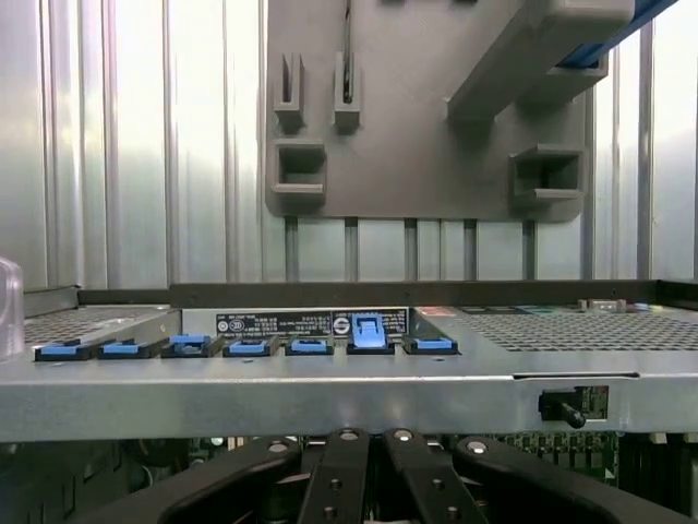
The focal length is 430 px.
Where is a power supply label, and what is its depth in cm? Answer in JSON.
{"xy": [319, 322], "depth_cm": 26.9}
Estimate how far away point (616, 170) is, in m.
0.290
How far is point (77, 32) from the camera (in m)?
0.281
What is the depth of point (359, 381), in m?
0.118
